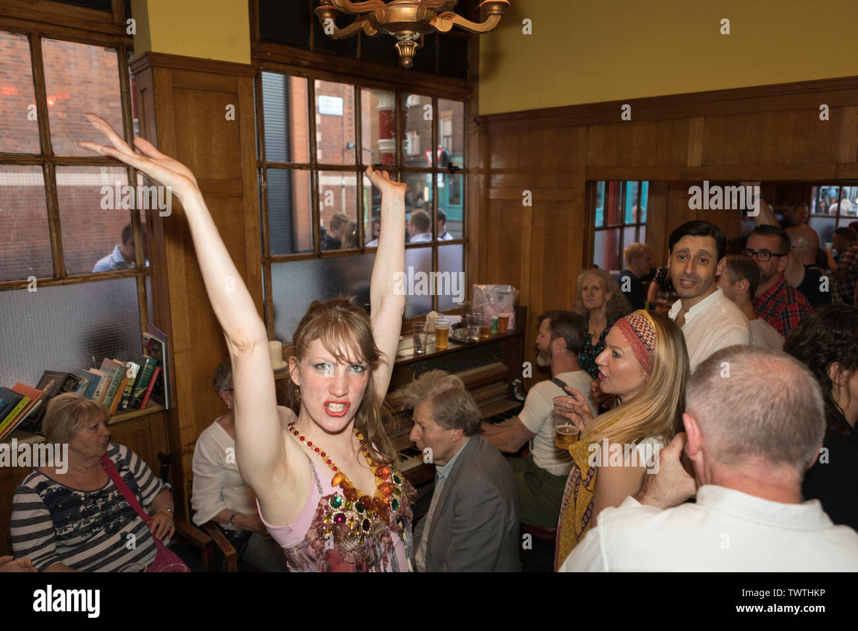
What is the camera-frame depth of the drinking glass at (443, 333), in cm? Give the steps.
Edges: (442, 315), (442, 350)
True size parallel to the image plane ≈ 24.3 cm
Size in the image = 350 - 315 = 35 px
Focal length ≈ 590 px
Depth = focal length * true size / size in the image = 590 * 24.3 / 35 = 409.6 cm
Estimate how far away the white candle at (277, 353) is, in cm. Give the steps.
Edges: (274, 340), (279, 369)
True size parallel to the image plane ≈ 17.0 cm
Size in the image = sqrt((279 - 274)^2 + (369 - 340)^2) = 29 px
Depth = focal length * true size / size in the image = 590 * 17.0 / 29 = 345.9 cm
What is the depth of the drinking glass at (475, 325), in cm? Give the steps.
Edges: (476, 313), (472, 338)
True size parallel to the image plane ≈ 19.6 cm
Size in the image = sqrt((476 - 472)^2 + (338 - 313)^2) = 25 px
Depth = focal length * true size / size in the image = 590 * 19.6 / 25 = 462.6 cm
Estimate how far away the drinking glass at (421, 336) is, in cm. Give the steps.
Edges: (419, 321), (421, 354)
True size parallel to the image plane ≈ 23.2 cm
Size in the image = sqrt((421 - 419)^2 + (354 - 321)^2) = 33 px
Depth = focal length * true size / size in the image = 590 * 23.2 / 33 = 414.8 cm
